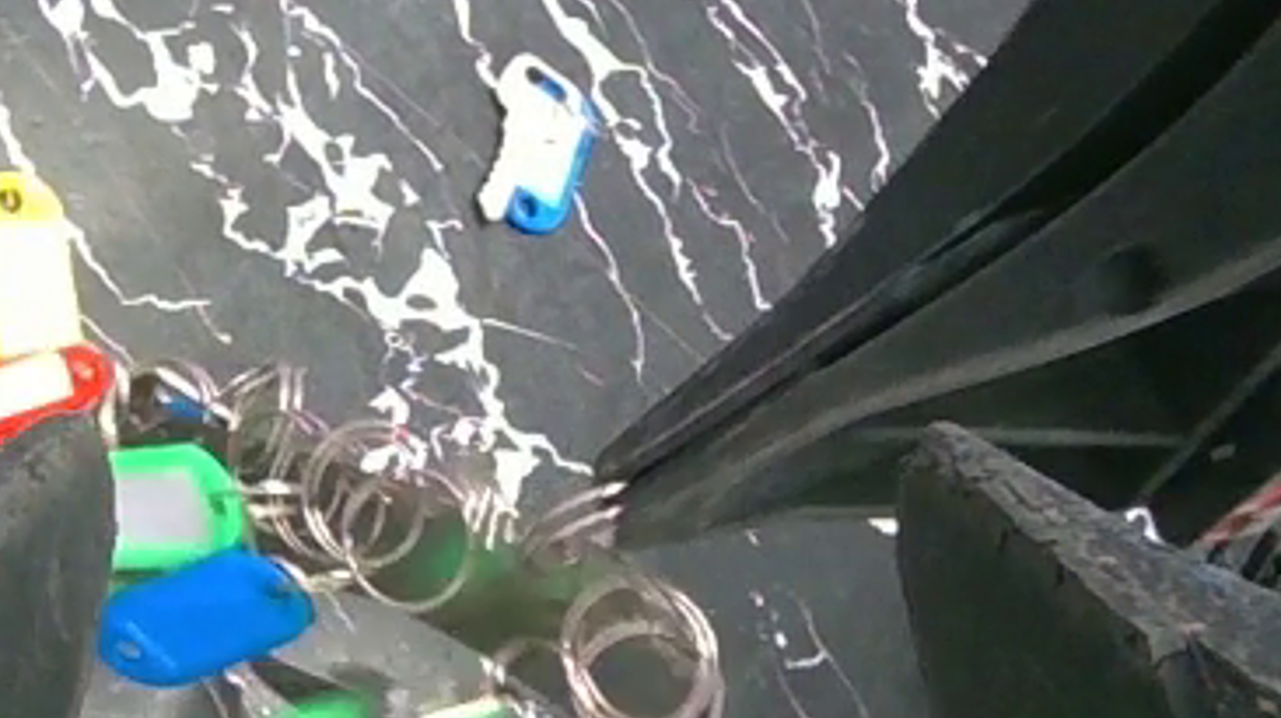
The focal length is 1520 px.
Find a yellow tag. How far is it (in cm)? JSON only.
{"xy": [19, 239], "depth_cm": 32.9}
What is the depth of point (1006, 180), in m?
0.189
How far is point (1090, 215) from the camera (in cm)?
18.1
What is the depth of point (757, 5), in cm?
49.8
